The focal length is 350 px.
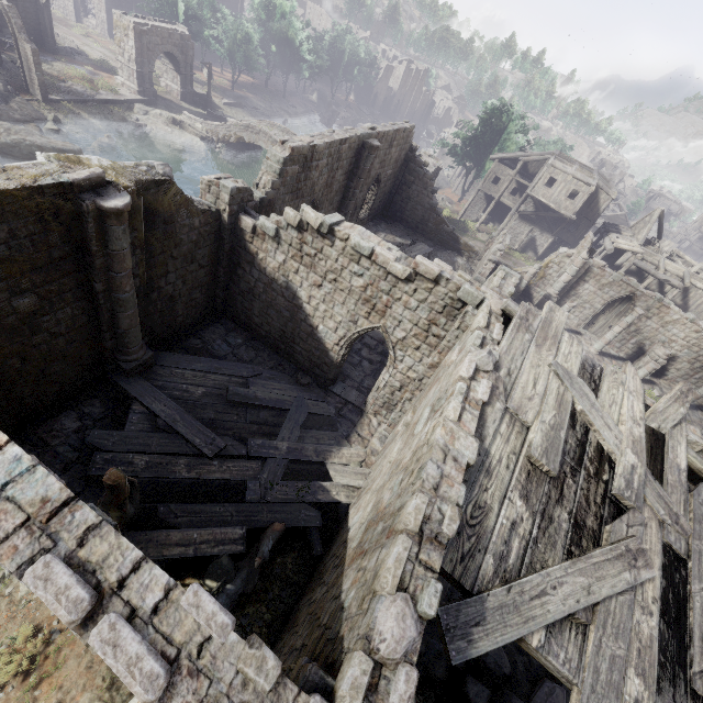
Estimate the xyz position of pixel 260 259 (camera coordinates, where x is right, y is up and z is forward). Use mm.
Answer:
(-3319, 3360, 12875)

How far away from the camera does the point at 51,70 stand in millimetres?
32688

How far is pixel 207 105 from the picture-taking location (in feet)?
140

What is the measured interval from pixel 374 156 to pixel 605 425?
19159 millimetres

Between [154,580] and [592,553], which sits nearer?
[154,580]

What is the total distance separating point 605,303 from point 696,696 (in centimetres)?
2571

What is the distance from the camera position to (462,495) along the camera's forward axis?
544cm

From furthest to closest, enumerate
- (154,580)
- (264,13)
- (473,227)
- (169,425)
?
(264,13)
(473,227)
(169,425)
(154,580)

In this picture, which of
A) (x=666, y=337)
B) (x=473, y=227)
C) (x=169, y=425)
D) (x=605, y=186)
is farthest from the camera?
(x=473, y=227)

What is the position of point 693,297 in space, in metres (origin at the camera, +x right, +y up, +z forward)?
(32.25, 5.12, 33.12)

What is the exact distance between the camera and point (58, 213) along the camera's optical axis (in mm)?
7543

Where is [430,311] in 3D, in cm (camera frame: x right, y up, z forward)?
(243, 124, 1086)

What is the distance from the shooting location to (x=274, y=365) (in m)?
14.6

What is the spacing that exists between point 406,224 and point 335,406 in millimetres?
20692

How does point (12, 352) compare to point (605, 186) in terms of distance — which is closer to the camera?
point (12, 352)

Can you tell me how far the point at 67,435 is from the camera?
405 inches

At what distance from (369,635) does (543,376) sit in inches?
261

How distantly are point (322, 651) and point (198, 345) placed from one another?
11.6 metres

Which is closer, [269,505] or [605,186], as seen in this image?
[269,505]

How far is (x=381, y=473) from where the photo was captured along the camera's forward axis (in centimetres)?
954

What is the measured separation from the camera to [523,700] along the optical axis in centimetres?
916

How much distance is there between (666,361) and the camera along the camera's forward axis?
25.5 meters

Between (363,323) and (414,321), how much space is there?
189cm
